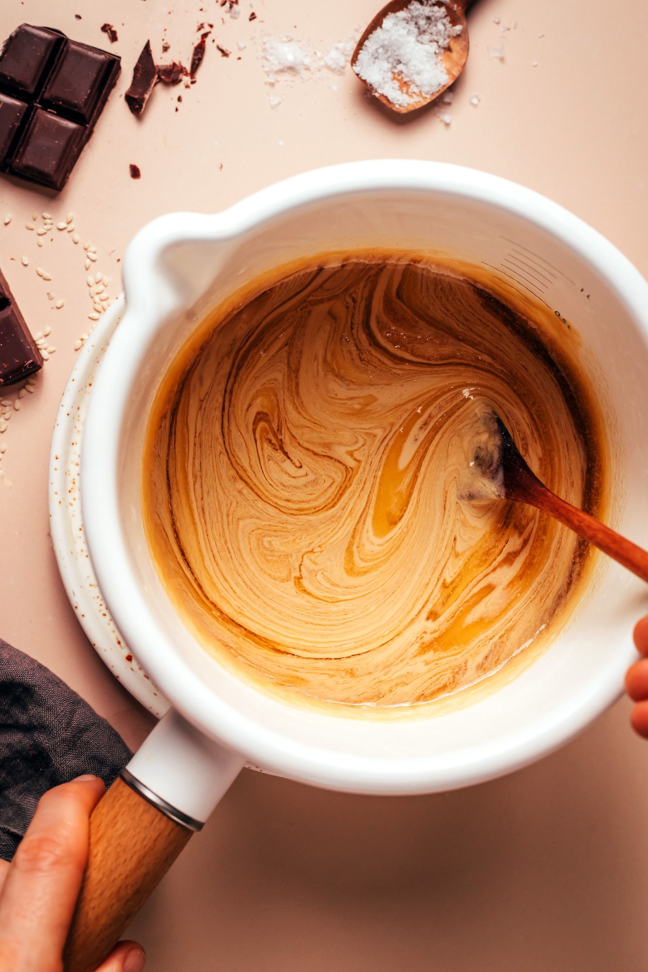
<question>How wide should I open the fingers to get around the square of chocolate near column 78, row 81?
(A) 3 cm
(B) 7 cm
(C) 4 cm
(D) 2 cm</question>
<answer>(D)</answer>
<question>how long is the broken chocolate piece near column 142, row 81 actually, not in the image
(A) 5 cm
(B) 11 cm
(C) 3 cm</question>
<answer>(C)</answer>
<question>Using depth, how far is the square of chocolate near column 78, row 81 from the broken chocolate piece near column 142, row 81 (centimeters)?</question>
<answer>2 cm</answer>
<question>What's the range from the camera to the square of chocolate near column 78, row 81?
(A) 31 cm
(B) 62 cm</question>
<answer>(A)</answer>
